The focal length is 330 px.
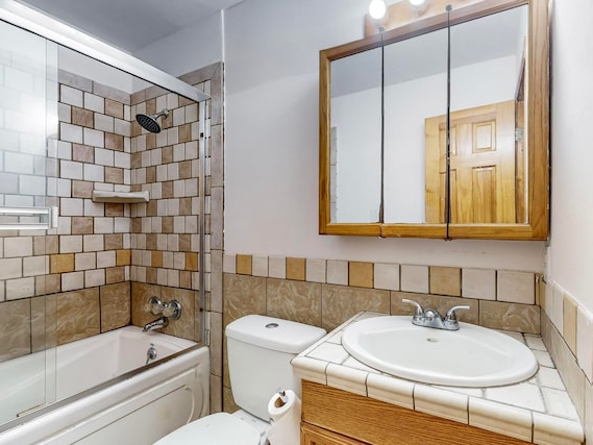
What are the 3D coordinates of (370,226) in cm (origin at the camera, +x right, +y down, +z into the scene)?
(28, 2, 126)

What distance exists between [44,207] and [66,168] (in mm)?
534

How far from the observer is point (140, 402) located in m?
1.42

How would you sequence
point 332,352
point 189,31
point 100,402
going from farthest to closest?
point 189,31, point 100,402, point 332,352

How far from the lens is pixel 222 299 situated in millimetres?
1749

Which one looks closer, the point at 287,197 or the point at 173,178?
the point at 287,197

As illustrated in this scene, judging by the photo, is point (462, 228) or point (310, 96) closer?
point (462, 228)

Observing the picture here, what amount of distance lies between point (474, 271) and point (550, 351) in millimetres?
318

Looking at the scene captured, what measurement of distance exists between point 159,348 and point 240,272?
0.66 meters

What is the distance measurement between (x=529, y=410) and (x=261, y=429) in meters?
1.02

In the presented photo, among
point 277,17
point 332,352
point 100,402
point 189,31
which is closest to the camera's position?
point 332,352

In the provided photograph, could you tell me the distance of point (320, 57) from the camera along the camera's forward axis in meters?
1.36

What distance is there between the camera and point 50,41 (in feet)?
4.19

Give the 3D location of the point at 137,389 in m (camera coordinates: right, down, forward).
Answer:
(-0.68, 0.72, 1.41)

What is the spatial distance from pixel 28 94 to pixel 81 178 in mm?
591

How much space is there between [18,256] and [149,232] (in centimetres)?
66

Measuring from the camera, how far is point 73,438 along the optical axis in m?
1.20

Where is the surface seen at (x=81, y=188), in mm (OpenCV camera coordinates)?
(-1268, -203, 1939)

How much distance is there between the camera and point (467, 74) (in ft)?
3.67

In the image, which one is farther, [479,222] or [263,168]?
[263,168]

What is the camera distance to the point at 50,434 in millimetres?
1140

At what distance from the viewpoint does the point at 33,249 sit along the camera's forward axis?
162 cm

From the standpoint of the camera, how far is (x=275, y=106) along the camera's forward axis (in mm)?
1592
